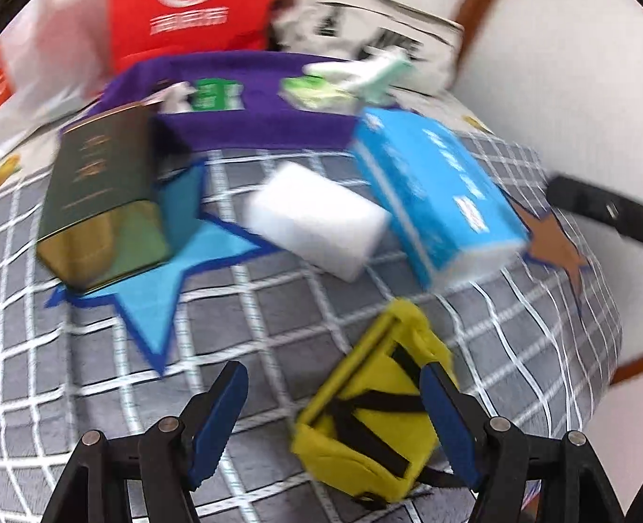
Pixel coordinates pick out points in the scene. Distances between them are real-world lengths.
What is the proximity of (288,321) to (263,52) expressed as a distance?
0.376 meters

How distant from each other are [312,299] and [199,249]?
82 mm

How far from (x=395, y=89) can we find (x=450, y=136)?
268 millimetres

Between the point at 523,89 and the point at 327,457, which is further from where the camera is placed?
the point at 523,89

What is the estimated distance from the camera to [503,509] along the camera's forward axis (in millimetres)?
33

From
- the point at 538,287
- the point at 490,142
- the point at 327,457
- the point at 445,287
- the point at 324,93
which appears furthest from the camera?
the point at 490,142

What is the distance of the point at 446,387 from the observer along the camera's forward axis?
84 millimetres

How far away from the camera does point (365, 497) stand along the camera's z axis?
0.358 feet

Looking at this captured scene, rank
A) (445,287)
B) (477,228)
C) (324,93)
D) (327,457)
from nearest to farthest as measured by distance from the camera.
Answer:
(327,457)
(477,228)
(445,287)
(324,93)

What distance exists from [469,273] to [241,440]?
18.5 cm

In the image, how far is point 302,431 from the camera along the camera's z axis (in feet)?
0.369

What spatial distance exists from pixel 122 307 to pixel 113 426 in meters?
0.072

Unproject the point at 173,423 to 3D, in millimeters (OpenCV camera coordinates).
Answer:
(-43, 44, 65)

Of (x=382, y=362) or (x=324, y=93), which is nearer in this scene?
(x=382, y=362)

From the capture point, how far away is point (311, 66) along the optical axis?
296 millimetres

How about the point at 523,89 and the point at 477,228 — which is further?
the point at 523,89

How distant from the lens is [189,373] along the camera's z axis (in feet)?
0.442

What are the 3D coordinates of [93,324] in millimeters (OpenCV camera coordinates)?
(-142, 34, 136)

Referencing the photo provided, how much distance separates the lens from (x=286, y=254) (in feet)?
0.631

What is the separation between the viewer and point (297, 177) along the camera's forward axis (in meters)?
0.189

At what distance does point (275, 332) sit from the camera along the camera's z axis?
0.522ft

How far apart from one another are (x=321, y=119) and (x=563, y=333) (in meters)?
0.305

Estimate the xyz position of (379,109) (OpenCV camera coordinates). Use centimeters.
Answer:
(4.9, -13.5, 22.8)
